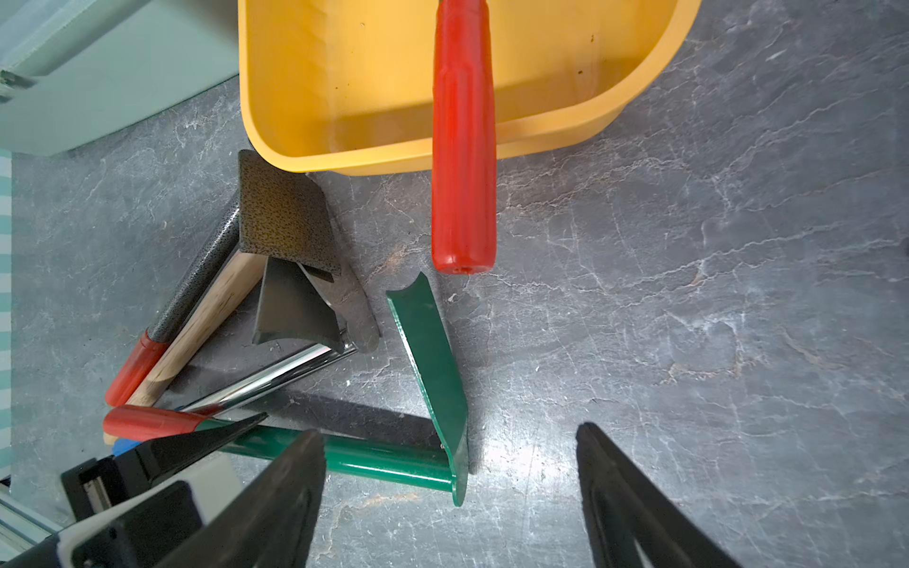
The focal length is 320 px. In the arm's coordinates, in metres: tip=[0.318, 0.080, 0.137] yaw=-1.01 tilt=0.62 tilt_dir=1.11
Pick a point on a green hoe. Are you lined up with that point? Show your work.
Green hoe: pixel (432, 363)
Going straight down, the gripper lands at: (514, 366)
Gap right in the picture ≈ -0.047 m
Gap up in the picture ≈ 0.004 m
Picture right, in the arm's axes = (cos(yaw), sin(yaw)) = (cos(-1.01), sin(-1.01)) = (0.532, -0.847)
Picture up, in the arm's axes = (-sin(yaw), cos(yaw)) = (0.847, 0.532)
Move = gap right * picture right + gap up * picture up = -0.047 * (0.532, -0.847) + 0.004 * (0.847, 0.532) = (-0.022, 0.042) m
Target = tip + move = (0.318, 0.080) + (-0.022, 0.042) = (0.296, 0.122) m
Length of the move = sqrt((-0.022)^2 + 0.042^2) = 0.047 m
Lined up (within 0.02 m)? 0.047 >= 0.02, so no
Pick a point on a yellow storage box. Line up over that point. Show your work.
Yellow storage box: pixel (344, 74)
Going straight down, the gripper lands at: (514, 366)
Gap right in the picture ≈ -0.131 m
Gap up in the picture ≈ 0.210 m
Picture right, in the arm's axes = (cos(yaw), sin(yaw)) = (cos(-1.01), sin(-1.01)) = (0.532, -0.847)
Picture up, in the arm's axes = (-sin(yaw), cos(yaw)) = (0.847, 0.532)
Move = gap right * picture right + gap up * picture up = -0.131 * (0.532, -0.847) + 0.210 * (0.847, 0.532) = (0.108, 0.223) m
Target = tip + move = (0.318, 0.080) + (0.108, 0.223) = (0.426, 0.303) m
Length of the move = sqrt(0.108^2 + 0.223^2) = 0.248 m
Lined up before moving (within 0.02 m)? 0.248 >= 0.02, so no
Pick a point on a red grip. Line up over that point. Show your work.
Red grip: pixel (462, 147)
Going straight down, the gripper lands at: (514, 366)
Gap right in the picture ≈ -0.003 m
Gap up in the picture ≈ 0.098 m
Picture right, in the arm's axes = (cos(yaw), sin(yaw)) = (cos(-1.01), sin(-1.01)) = (0.532, -0.847)
Picture up, in the arm's axes = (-sin(yaw), cos(yaw)) = (0.847, 0.532)
Move = gap right * picture right + gap up * picture up = -0.003 * (0.532, -0.847) + 0.098 * (0.847, 0.532) = (0.081, 0.055) m
Target = tip + move = (0.318, 0.080) + (0.081, 0.055) = (0.399, 0.135) m
Length of the move = sqrt(0.081^2 + 0.055^2) = 0.098 m
Lined up before moving (within 0.02 m)? 0.098 >= 0.02, so no
